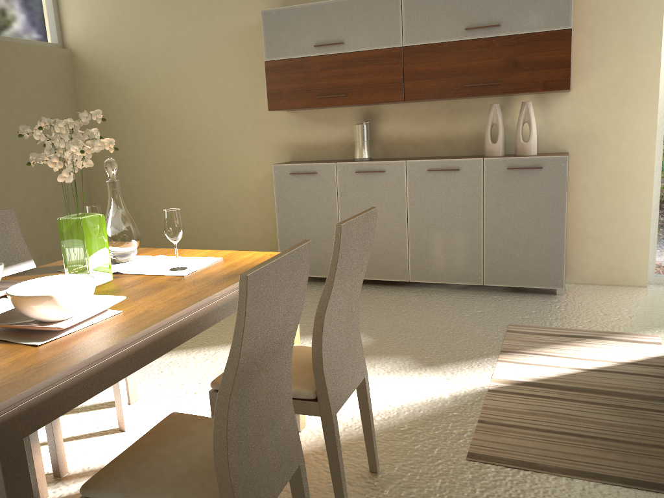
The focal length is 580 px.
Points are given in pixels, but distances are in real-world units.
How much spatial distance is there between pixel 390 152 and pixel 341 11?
1.16 meters

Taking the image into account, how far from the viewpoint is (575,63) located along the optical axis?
13.6 ft

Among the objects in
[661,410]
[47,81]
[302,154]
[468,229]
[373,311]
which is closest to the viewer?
[661,410]

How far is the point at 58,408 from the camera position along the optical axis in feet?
4.25

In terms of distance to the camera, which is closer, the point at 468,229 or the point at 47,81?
the point at 468,229

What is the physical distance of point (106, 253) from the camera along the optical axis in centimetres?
206

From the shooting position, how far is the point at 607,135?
4.18 metres

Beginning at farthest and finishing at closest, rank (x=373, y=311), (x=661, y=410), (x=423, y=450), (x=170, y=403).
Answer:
(x=373, y=311)
(x=170, y=403)
(x=661, y=410)
(x=423, y=450)

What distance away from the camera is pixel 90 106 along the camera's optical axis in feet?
19.2

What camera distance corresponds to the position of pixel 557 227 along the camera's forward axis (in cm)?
412

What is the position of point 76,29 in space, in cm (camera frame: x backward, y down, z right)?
(-572, -218, -254)

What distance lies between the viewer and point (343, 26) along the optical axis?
438 centimetres

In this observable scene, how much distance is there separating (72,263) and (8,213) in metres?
0.80

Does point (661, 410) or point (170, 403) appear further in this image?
point (170, 403)

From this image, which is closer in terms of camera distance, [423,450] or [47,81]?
[423,450]

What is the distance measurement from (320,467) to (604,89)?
3.40 m

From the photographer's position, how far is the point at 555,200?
161 inches

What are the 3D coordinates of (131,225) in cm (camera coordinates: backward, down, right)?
(-235, -9, -82)

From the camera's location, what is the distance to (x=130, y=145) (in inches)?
228

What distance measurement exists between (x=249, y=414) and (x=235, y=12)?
4506 millimetres

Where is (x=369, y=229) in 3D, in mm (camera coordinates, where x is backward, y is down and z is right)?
(-1942, -65, 126)

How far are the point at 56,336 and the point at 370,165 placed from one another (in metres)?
3.31

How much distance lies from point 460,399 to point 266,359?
1.63 metres
